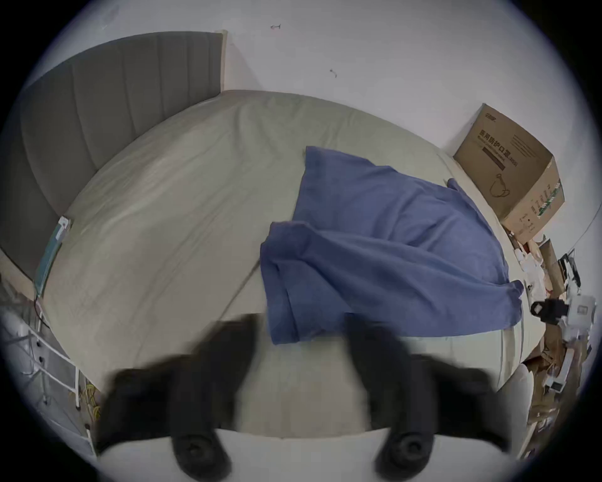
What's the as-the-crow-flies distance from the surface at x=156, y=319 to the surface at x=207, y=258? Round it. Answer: About 9cm apart.
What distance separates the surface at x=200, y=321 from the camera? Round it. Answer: Approximately 14cm.
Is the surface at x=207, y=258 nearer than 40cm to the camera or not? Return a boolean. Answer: true
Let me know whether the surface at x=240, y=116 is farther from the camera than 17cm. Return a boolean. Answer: true
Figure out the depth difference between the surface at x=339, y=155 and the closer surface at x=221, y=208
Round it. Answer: Just about 12cm.
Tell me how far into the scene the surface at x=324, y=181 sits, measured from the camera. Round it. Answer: It's roughly 28cm from the lens.
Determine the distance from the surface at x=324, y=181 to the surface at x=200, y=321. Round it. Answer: Around 26cm, point to point.
